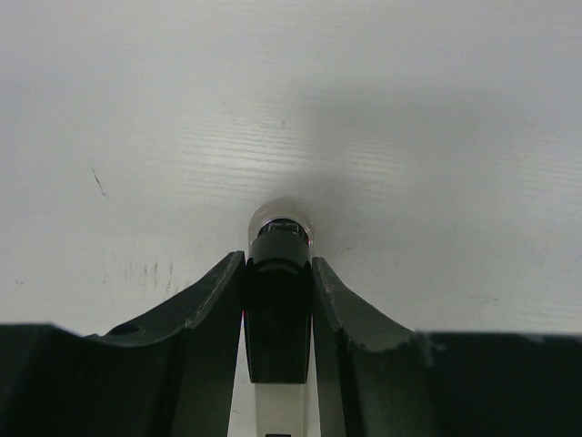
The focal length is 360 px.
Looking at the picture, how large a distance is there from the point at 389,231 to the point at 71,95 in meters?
0.20

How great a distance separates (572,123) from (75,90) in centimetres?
26.8

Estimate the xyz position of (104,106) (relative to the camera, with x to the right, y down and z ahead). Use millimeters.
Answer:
(-105, -66, 202)

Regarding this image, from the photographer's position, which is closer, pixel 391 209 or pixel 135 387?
pixel 135 387

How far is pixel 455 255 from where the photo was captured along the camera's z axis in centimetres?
19.9

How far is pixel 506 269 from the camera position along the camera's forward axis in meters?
0.20

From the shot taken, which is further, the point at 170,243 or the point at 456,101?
the point at 170,243

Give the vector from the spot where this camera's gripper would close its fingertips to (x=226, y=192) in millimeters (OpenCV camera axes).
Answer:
(-31, -34, 55)

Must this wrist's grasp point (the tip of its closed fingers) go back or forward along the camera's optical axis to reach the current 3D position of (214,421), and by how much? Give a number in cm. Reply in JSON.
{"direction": "back", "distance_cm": 7.1}

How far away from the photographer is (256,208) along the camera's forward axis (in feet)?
0.67

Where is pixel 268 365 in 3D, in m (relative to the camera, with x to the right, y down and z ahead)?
(-0.008, 0.056, 0.140)

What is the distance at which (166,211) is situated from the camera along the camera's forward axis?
0.689ft

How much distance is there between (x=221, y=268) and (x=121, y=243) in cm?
12.1

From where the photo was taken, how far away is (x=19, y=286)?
22.9 cm

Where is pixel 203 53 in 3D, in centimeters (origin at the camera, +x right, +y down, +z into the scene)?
(-4.6, -9.1, 19.1)

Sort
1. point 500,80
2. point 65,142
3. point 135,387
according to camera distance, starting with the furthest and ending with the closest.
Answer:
point 65,142 > point 500,80 > point 135,387

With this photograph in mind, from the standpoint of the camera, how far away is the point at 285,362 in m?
0.14

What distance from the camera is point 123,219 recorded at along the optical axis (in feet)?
0.70

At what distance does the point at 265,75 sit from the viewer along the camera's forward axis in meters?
0.19

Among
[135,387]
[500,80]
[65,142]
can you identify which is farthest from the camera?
[65,142]

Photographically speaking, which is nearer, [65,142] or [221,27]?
[221,27]

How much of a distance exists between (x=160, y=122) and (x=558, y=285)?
241 mm

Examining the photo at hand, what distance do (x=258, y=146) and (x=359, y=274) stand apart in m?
0.09

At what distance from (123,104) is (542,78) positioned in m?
0.22

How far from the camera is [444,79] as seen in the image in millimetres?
182

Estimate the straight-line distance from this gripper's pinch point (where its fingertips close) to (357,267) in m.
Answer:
0.07

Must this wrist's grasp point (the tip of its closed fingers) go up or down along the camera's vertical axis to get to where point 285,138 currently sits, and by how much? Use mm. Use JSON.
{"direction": "up", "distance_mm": 63}
